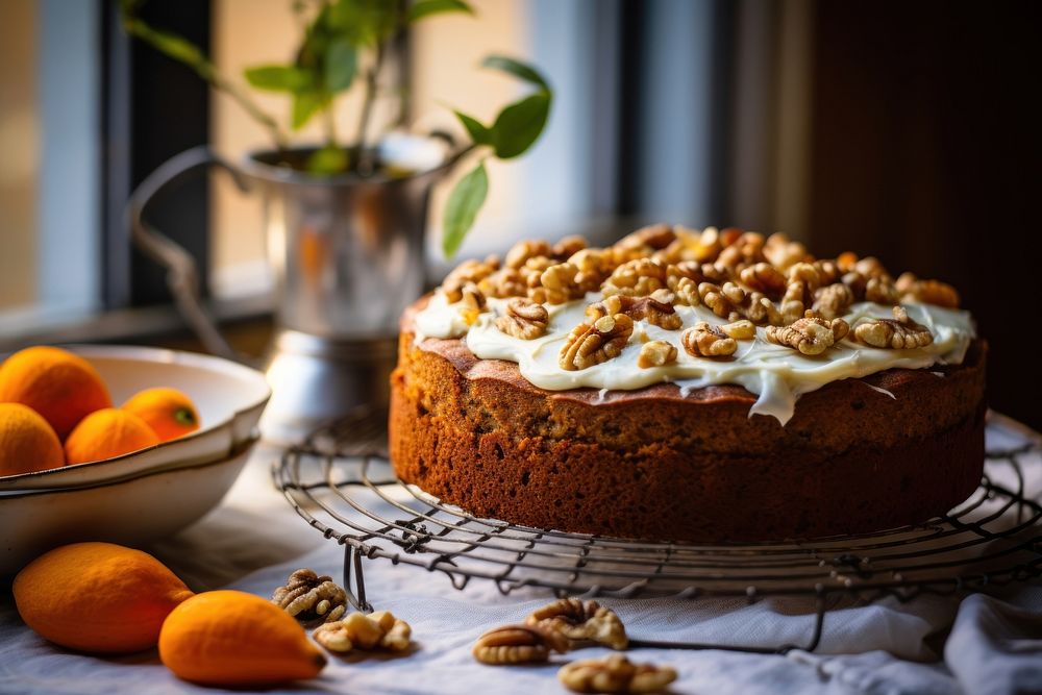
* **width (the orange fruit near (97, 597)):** 37 millimetres
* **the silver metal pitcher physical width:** 143 millimetres
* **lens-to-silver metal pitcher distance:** 815 millimetres
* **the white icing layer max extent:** 200 millimetres
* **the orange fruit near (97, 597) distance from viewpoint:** 573 millimetres
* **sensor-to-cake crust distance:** 616 millimetres
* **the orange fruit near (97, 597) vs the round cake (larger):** The round cake
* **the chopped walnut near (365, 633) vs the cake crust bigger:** The cake crust
